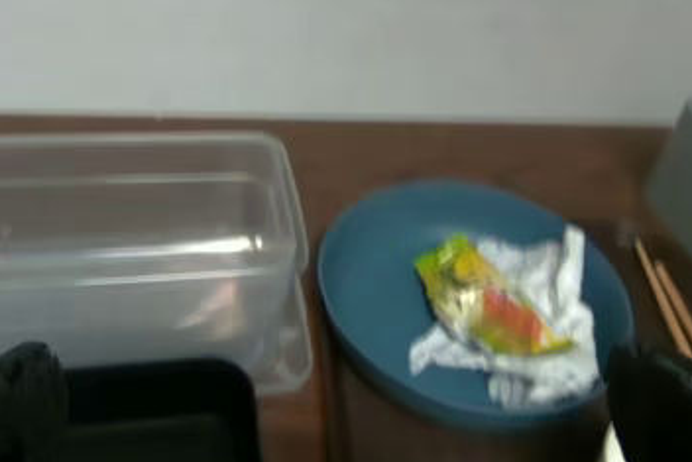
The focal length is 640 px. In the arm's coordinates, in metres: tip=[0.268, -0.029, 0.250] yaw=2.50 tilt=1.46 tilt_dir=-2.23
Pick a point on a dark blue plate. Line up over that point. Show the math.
Dark blue plate: pixel (407, 217)
Going straight down, the gripper lands: below the picture
Error right in the picture ≈ 0.085 m
Error up in the picture ≈ 0.318 m
Picture right, in the arm's axes = (cos(yaw), sin(yaw)) = (cos(2.50), sin(2.50)) = (-0.801, 0.598)
Picture up, in the arm's axes = (-sin(yaw), cos(yaw)) = (-0.598, -0.801)
Move = error right × picture right + error up × picture up = 0.085 × (-0.801, 0.598) + 0.318 × (-0.598, -0.801) = (-0.258, -0.204) m
Target = tip + move = (0.268, -0.029) + (-0.258, -0.204) = (0.010, -0.233) m
Length of the move = √((-0.258)² + (-0.204)²) = 0.329 m
Lined up to begin with (within 0.02 m)? 0.329 ≥ 0.02, so no
